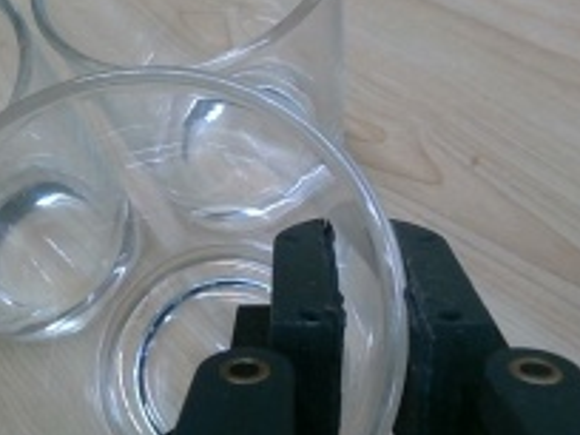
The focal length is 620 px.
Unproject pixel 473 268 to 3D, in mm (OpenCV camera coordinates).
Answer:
(55, 15, 185)

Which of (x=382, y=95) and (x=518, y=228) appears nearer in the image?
(x=518, y=228)

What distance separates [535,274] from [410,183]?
48mm

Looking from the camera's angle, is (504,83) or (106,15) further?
(504,83)

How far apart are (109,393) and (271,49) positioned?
0.382 ft

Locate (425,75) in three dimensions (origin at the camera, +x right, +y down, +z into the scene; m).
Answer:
(0.048, -0.051, 0.221)

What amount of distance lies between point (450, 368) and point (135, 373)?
0.124 meters

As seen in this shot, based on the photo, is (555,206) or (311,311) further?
(555,206)

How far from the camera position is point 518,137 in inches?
8.00

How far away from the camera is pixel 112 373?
0.594 feet

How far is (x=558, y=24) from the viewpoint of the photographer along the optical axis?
222mm

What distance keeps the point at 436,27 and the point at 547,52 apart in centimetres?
4.1

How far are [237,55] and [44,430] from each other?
131mm

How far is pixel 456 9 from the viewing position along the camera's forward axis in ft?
0.764

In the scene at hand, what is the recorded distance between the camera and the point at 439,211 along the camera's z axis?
0.641ft

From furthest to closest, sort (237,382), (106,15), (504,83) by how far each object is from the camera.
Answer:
(504,83) → (106,15) → (237,382)

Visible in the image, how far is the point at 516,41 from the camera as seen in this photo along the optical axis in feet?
0.728

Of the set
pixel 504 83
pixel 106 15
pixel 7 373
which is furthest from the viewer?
pixel 504 83

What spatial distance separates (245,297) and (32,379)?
6.9 cm

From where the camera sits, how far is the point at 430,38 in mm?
228

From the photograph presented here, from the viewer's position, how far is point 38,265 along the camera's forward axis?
19.2 cm

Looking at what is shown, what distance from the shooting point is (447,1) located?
0.235m

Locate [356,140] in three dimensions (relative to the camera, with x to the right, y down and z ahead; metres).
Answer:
(0.023, -0.026, 0.213)
